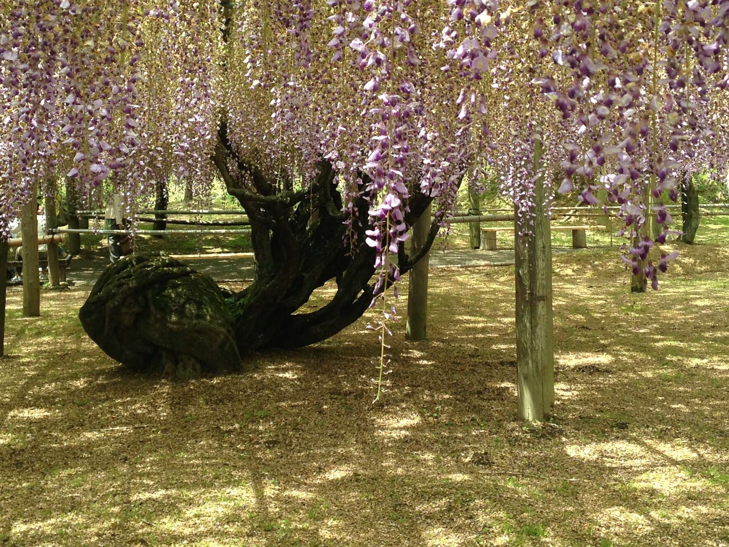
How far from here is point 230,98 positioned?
7196 millimetres

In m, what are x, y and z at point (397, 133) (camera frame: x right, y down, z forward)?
(0.09, -0.37, 2.68)

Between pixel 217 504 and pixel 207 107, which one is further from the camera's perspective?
pixel 207 107

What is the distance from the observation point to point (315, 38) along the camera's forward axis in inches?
182

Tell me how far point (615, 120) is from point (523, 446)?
4.35 meters

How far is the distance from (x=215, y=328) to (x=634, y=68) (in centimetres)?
615

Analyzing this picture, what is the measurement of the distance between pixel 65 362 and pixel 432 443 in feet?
11.9

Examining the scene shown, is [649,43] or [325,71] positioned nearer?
[649,43]

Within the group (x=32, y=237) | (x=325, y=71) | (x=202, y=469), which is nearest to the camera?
(x=325, y=71)

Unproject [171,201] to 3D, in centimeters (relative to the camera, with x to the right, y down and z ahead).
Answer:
(-531, -200, 2767)

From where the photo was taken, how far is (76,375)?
7943 millimetres

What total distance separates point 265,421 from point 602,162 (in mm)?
4819

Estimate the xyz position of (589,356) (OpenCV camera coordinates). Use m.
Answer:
(1.89, 0.69, 8.58)

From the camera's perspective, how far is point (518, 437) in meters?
6.30

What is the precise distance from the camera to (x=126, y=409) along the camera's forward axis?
694 centimetres

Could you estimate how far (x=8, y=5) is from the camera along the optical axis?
3.31 m

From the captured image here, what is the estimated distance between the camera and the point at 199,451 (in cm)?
601

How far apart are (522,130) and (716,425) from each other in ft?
7.35

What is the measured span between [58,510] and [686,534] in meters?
3.01

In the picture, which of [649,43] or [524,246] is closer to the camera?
[649,43]

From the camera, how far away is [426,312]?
9.32m

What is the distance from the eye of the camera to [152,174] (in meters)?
12.9

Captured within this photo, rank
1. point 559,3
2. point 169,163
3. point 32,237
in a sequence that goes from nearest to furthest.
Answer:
point 559,3, point 32,237, point 169,163
